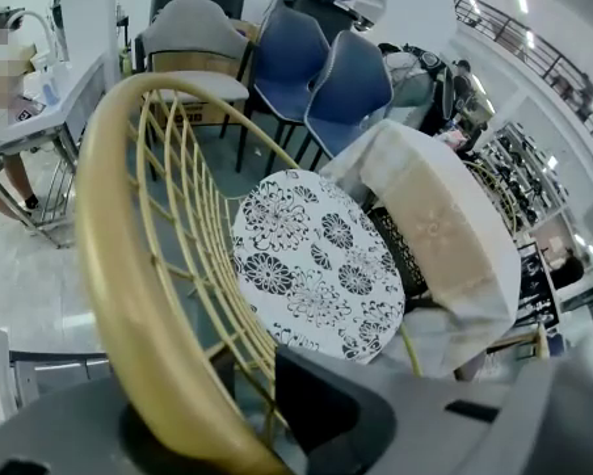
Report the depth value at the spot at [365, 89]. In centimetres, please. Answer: roughly 81.1 centimeters
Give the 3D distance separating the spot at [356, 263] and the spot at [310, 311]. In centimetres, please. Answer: roughly 15.0 centimeters
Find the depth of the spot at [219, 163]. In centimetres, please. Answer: roughly 105.3 centimeters
